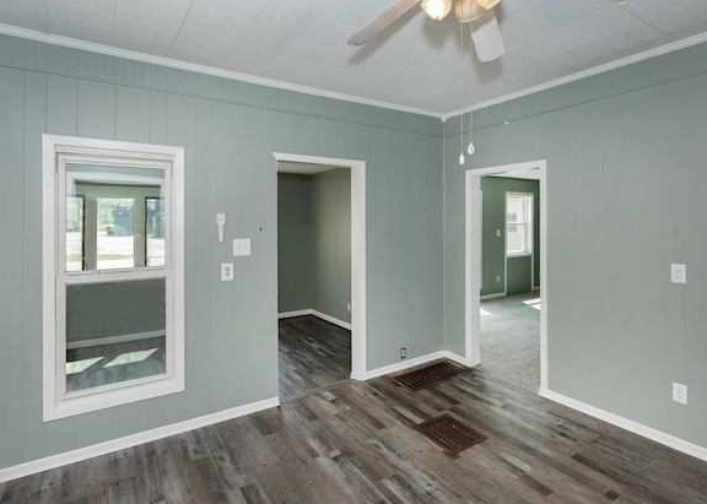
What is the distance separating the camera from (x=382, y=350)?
405 cm

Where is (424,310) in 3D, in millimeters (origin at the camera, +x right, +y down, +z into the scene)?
(761, 636, 4343)

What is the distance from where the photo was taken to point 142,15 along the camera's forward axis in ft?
7.17

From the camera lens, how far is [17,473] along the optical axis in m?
2.41

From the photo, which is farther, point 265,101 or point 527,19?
point 265,101

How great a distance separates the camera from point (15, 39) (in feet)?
7.66

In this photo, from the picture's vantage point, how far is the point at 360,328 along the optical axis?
12.8ft

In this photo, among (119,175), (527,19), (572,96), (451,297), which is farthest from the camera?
(451,297)

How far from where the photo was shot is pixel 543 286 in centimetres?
357

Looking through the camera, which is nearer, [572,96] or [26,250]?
[26,250]

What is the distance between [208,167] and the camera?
300 cm

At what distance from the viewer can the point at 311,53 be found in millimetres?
2713

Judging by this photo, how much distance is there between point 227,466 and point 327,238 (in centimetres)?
398

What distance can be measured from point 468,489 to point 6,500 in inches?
103

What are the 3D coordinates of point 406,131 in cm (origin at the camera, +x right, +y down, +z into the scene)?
(55, -124, 410)

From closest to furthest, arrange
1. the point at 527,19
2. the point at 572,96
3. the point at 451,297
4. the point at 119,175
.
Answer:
the point at 527,19
the point at 119,175
the point at 572,96
the point at 451,297

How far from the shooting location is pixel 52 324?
98.0 inches

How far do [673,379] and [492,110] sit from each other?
8.59 ft

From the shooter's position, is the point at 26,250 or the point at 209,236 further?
the point at 209,236

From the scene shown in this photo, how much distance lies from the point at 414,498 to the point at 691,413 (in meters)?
1.96

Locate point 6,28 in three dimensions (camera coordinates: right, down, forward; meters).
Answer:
(-2.05, -1.32, 2.29)

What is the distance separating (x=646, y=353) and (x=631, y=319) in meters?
0.25

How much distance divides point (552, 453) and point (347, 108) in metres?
3.17
